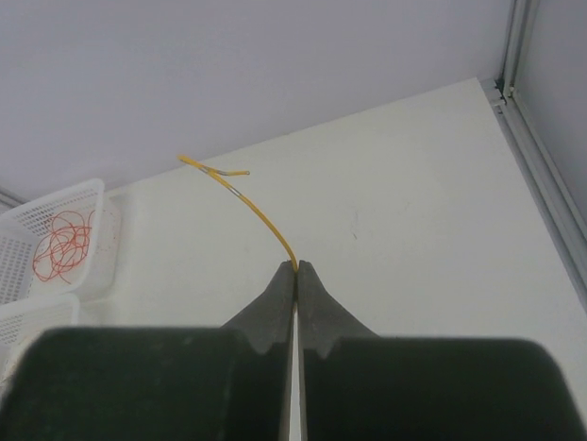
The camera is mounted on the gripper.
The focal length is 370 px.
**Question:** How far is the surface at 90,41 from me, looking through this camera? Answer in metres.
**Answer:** Close to 0.615 m.

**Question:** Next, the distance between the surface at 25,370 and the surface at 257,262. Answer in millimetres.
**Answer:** I'd say 683 mm.

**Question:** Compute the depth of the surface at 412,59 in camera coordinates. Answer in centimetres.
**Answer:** The camera is 68.8 cm from the surface at 412,59.

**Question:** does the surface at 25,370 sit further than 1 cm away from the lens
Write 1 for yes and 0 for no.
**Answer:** 1

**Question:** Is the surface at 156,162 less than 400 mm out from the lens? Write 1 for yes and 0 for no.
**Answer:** 0

